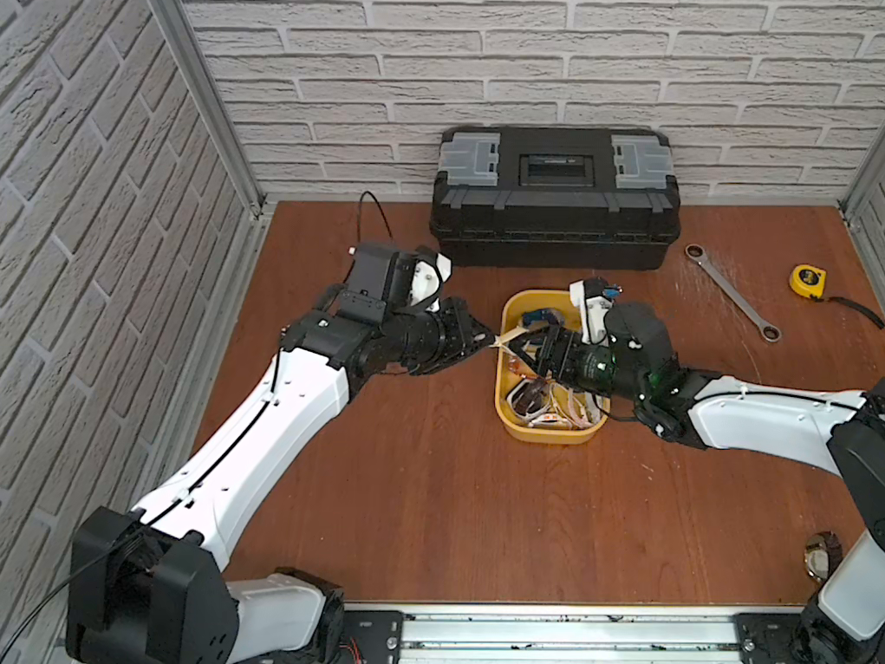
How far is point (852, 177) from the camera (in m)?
1.230
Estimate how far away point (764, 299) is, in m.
1.092
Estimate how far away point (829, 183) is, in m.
1.249
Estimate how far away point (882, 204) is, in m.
1.182
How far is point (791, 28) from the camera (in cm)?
99.9
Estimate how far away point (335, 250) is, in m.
1.159
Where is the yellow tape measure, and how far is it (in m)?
(810, 280), 1.088 m
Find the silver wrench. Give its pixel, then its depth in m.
(695, 251), 1.147 m
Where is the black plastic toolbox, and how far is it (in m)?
(530, 197), 0.996 m
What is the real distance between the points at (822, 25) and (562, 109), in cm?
43.2
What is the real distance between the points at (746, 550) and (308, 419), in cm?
62.2
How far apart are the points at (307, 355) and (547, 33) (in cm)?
67.8
